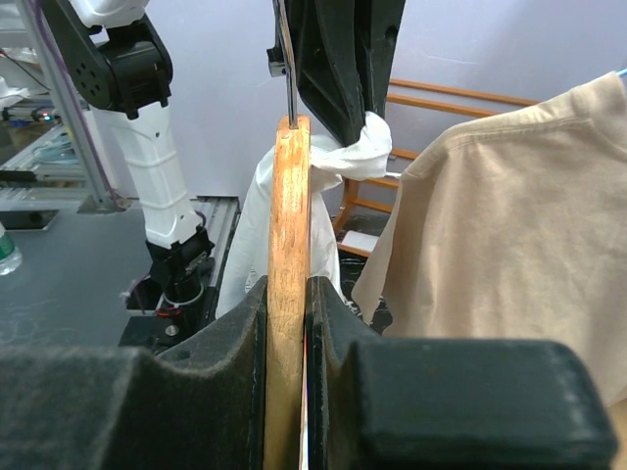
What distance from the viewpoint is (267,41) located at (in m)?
0.696

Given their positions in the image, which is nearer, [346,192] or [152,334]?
[152,334]

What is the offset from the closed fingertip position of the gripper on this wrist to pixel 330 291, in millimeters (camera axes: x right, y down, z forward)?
(13, 0, -29)

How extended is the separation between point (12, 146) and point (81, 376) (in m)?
1.401

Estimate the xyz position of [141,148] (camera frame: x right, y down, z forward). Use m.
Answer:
(-0.205, -0.107, 0.455)

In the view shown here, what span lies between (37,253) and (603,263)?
2.942ft

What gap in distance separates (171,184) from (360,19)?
0.363 meters

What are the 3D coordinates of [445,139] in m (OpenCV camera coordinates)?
(0.097, -0.074, 0.286)

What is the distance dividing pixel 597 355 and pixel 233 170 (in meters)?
0.718

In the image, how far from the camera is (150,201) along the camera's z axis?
0.508 metres

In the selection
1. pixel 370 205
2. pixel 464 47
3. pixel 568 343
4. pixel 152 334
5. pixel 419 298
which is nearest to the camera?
pixel 419 298

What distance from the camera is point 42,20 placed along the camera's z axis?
0.629 meters

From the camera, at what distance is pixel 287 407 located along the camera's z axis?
0.344ft

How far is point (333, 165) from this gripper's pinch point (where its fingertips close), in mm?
101

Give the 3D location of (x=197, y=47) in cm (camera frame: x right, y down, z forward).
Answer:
(-21.5, -35.2, 70.3)

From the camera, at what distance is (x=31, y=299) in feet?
2.136

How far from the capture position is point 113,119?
1.438 ft

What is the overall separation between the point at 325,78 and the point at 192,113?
620 mm

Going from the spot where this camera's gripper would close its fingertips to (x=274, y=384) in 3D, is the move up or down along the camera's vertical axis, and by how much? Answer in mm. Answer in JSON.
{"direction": "down", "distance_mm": 24}

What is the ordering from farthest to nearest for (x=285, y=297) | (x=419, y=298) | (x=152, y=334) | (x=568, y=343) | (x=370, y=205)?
(x=370, y=205) → (x=152, y=334) → (x=568, y=343) → (x=419, y=298) → (x=285, y=297)

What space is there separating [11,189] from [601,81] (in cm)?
114.6

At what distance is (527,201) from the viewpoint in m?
0.313

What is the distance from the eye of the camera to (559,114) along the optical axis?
0.901 feet

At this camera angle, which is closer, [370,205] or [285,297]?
[285,297]

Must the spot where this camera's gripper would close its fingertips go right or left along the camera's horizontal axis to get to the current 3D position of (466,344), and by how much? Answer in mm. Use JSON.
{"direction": "right", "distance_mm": 22}

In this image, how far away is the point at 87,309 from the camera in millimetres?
635

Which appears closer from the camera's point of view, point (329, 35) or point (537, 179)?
point (329, 35)
